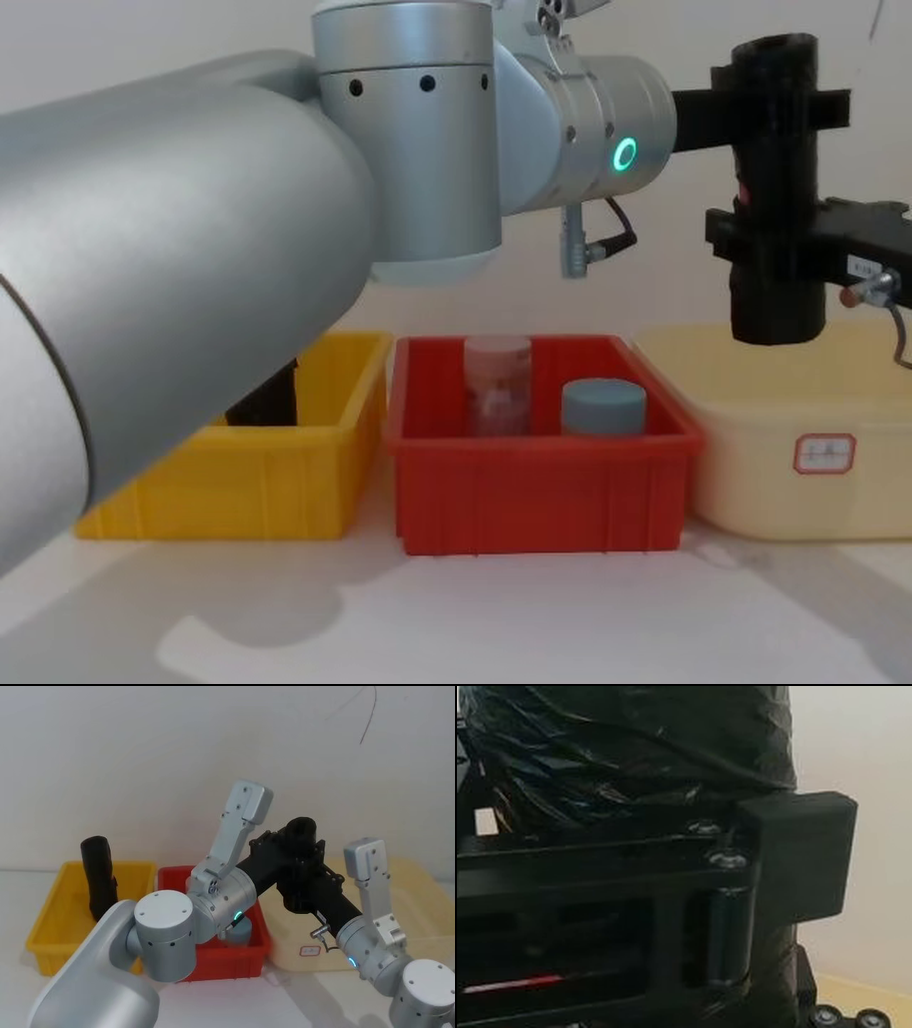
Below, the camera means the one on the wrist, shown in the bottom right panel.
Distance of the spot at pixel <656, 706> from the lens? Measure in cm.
9.4 centimeters

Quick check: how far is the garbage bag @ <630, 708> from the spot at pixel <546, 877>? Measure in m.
0.028 meters

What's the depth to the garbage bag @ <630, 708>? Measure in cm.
9.3 centimeters

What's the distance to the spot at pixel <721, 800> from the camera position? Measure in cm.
10.4 centimeters

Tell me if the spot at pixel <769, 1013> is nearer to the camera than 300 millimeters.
Yes

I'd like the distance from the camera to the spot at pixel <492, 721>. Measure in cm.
9.9 centimeters

